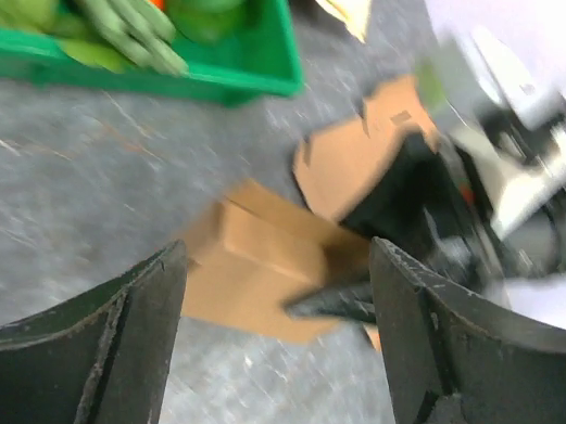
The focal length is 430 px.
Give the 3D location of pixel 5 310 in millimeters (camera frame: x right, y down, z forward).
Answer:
(-151, 54, 232)

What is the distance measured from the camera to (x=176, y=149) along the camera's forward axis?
33.0 cm

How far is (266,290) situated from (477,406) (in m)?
0.178

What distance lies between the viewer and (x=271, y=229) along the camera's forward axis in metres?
0.231

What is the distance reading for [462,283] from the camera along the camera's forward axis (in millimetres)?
188

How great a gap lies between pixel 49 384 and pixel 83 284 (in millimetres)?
221

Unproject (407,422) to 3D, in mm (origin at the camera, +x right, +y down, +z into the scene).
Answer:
(30, 51, 105)

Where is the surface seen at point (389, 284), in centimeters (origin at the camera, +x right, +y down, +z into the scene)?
(3.0, 2.0, 12.0)

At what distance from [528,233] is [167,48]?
0.717ft

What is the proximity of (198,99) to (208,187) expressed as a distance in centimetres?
7.4

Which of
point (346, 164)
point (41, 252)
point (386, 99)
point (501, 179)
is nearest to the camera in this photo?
point (501, 179)

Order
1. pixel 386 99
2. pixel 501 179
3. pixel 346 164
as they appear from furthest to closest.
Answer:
pixel 386 99, pixel 346 164, pixel 501 179

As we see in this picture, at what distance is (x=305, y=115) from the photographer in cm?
45.1

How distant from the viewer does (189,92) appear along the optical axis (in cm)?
32.9

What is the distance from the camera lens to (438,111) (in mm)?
154

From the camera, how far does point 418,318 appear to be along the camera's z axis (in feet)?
0.311

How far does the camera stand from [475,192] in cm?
19.2

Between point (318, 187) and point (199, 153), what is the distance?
0.455ft

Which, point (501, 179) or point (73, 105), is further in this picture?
point (73, 105)

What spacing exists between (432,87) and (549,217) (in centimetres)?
9.8

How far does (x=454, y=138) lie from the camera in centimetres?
15.3

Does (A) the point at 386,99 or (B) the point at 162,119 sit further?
(A) the point at 386,99

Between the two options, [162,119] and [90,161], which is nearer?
[90,161]
